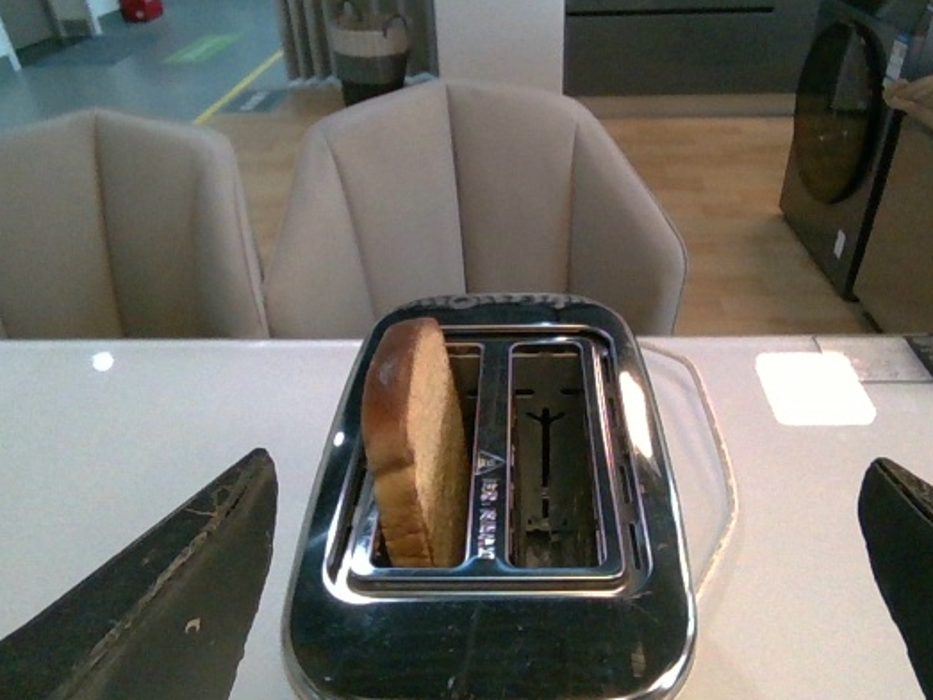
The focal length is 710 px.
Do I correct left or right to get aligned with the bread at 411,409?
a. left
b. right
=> a. left
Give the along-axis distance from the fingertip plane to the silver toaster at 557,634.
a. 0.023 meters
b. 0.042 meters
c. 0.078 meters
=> c. 0.078 meters
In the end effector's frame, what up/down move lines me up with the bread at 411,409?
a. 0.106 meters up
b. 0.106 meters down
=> b. 0.106 meters down
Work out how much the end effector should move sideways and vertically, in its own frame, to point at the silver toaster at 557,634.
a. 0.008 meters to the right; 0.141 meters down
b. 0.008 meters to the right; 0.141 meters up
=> a. 0.008 meters to the right; 0.141 meters down
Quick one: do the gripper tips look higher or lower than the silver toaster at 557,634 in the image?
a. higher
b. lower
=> a. higher
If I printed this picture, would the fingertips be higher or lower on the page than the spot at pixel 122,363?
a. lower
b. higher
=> a. lower
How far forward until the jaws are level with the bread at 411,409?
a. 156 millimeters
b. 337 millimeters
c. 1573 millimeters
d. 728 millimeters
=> a. 156 millimeters
